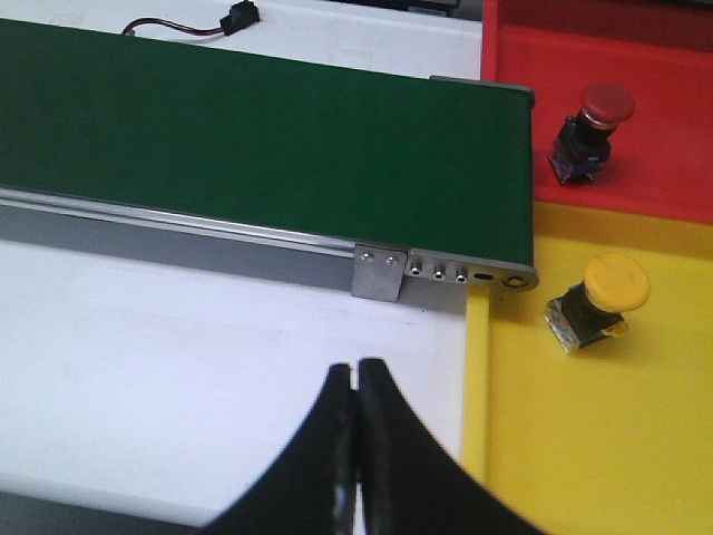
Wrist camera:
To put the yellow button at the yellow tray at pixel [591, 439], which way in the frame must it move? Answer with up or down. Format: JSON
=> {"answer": "down"}
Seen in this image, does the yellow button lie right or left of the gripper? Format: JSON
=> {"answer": "right"}
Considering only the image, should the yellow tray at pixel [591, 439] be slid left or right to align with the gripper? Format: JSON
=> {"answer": "left"}
